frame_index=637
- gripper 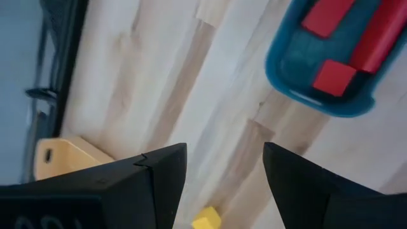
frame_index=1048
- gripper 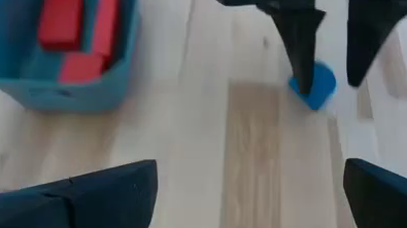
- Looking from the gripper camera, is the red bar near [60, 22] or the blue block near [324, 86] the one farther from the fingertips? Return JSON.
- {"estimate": "red bar"}
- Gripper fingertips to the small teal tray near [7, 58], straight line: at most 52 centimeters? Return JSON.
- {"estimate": true}
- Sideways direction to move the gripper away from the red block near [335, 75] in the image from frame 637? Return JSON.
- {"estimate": "left"}
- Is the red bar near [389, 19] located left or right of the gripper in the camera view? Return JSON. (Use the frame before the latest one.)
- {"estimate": "right"}
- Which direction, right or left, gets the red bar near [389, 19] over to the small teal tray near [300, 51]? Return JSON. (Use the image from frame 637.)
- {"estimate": "left"}
